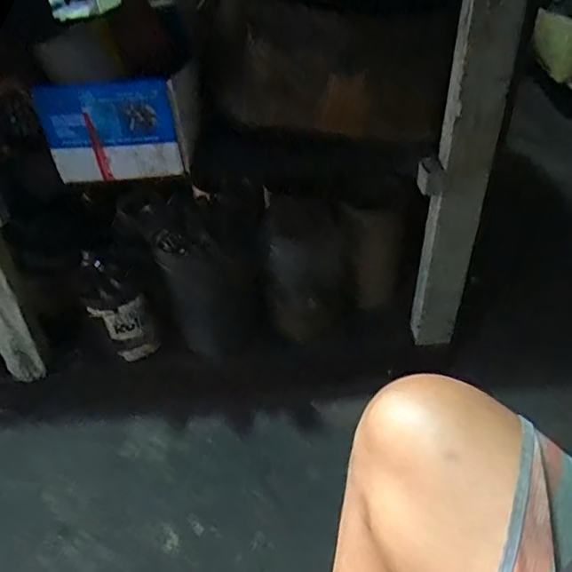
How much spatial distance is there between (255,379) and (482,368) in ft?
1.409

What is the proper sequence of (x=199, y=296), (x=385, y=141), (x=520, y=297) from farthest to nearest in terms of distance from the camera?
(x=520, y=297)
(x=199, y=296)
(x=385, y=141)

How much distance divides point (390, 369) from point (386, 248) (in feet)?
0.733

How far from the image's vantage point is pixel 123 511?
3.016ft

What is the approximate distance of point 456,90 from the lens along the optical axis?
72.2 cm

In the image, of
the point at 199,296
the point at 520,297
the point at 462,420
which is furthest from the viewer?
the point at 520,297

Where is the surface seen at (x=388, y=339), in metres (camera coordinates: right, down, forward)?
(0.188, 0.099, 1.037)

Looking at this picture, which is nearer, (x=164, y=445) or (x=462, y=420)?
(x=462, y=420)

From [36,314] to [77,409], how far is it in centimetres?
19.0

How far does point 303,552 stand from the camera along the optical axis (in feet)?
2.834

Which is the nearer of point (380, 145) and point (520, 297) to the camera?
point (380, 145)

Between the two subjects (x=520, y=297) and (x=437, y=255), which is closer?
(x=437, y=255)

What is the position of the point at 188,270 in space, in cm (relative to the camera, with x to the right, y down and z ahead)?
(-16.4, -2.6, 95.5)

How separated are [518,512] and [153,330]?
748 mm

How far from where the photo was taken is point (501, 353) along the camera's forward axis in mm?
1064

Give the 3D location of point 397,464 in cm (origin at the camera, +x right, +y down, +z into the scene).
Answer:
(8.4, 13.5, 42.5)

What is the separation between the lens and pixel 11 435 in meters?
1.028

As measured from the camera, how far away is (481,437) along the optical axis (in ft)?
1.345

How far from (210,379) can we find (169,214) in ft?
1.054

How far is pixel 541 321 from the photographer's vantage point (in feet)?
3.500

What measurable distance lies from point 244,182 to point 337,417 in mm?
461

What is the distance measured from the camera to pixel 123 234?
927mm

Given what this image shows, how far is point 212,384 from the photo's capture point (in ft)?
3.414
